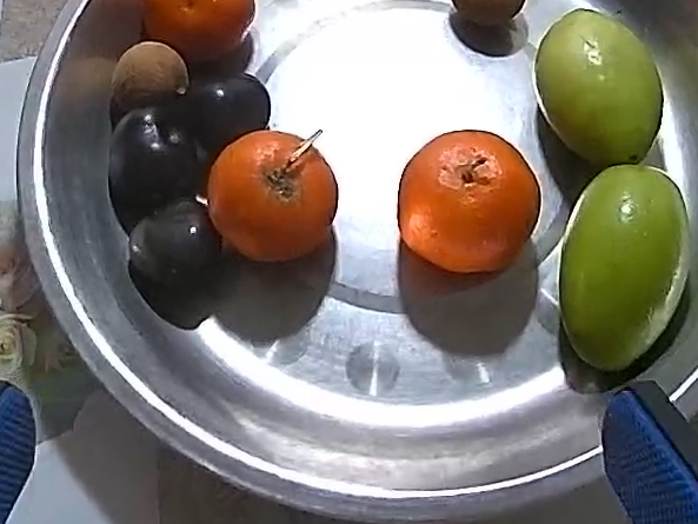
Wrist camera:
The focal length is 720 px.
distance camera the orange seen at x=470, y=187 around 18.4 cm
Ignore everything else; how wide is the orange seen at x=470, y=187? around 3.8 cm
How far is the steel bowl from me, looking through this camera? around 19.8 cm
